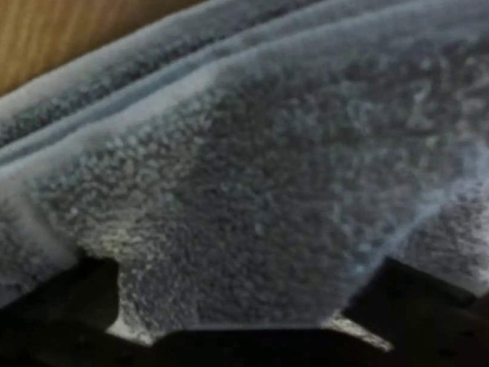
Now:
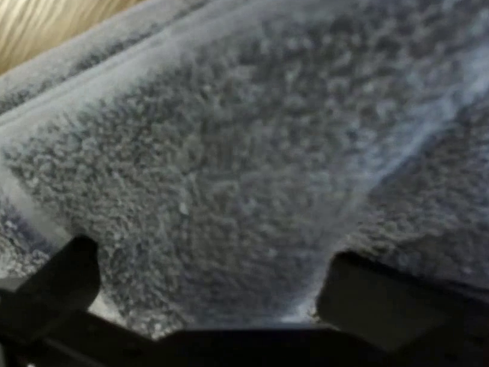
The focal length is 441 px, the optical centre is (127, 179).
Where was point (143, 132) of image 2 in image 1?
moved
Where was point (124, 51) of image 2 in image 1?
moved
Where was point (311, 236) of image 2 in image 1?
moved
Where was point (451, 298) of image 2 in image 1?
on the gripper
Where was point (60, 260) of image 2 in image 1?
on the gripper
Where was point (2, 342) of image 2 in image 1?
on the gripper
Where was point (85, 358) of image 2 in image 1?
on the gripper
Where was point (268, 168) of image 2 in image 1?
moved
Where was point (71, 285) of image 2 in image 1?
on the gripper
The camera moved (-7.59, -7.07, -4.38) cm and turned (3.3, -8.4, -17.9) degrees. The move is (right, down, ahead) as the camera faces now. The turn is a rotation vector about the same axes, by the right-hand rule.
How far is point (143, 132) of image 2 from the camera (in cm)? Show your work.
Same point in image 1: it moved, so can't triangulate
Estimated depth ≈ 12.1 cm
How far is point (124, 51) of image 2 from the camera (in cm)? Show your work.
Same point in image 1: it moved, so can't triangulate
Estimated depth ≈ 11.4 cm
